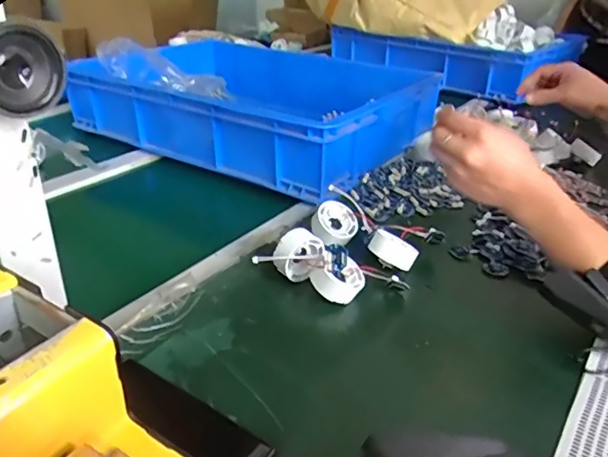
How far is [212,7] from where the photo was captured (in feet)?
7.582

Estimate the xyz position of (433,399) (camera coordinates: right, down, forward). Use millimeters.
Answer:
(111, 147, 439)

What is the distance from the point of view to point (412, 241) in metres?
0.618

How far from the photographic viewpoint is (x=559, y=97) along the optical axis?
820 mm

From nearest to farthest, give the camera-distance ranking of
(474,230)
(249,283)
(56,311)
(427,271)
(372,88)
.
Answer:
(56,311)
(249,283)
(427,271)
(474,230)
(372,88)

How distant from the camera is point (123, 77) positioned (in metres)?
0.912

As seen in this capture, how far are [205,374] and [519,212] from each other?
0.358 meters

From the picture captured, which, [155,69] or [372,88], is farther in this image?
[372,88]

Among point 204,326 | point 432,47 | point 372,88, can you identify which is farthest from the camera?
point 432,47

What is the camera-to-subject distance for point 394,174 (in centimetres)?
80.0

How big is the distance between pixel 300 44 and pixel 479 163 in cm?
143.4

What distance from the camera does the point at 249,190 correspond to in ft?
2.645

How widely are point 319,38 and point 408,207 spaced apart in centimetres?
127.8

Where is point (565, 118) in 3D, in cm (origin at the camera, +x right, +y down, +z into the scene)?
(45.5, -19.2, 88.8)

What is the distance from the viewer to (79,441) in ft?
0.896

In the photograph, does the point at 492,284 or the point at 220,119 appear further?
the point at 220,119

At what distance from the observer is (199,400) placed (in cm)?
41.1

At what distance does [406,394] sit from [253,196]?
1.471 ft

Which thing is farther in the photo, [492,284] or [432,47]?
[432,47]

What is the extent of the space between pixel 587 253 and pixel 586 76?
394mm

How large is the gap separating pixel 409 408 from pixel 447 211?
1.249ft

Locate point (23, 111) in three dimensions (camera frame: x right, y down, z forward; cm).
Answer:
(-16.7, -7.0, 30.4)

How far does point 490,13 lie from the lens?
1.363 m
